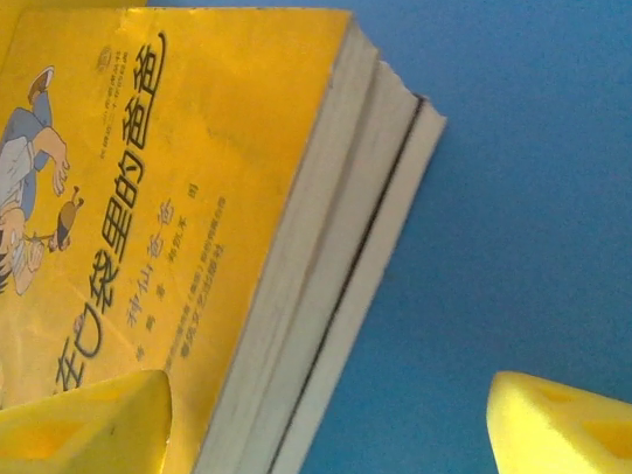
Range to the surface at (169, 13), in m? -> About 0.132 m.
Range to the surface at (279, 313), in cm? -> About 10.3 cm.
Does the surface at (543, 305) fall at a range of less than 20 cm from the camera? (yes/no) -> Yes.
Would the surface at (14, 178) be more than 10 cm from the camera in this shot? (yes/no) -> Yes.
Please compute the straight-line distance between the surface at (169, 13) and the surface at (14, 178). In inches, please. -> About 4.2 in.
